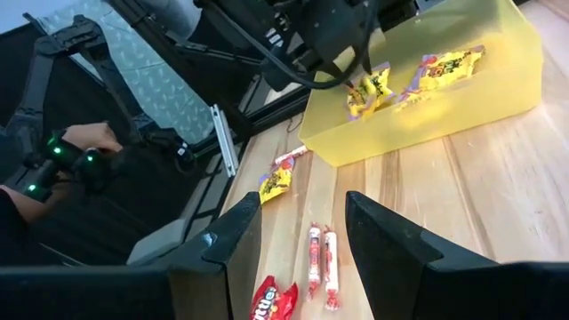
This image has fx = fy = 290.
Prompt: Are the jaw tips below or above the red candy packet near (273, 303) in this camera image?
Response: above

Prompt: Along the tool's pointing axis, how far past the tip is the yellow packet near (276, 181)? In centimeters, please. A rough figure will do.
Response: 31 cm

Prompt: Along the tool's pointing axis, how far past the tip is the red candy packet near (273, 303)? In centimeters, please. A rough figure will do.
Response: 13 cm

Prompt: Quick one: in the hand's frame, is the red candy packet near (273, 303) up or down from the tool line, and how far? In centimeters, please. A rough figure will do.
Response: down: 18 cm

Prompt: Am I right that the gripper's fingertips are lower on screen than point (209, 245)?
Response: no

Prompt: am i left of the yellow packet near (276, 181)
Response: no

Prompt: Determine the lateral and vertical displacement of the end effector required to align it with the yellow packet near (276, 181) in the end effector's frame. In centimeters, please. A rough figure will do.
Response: left: 2 cm / down: 14 cm

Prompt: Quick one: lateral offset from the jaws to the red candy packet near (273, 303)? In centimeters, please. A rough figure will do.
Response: left: 2 cm

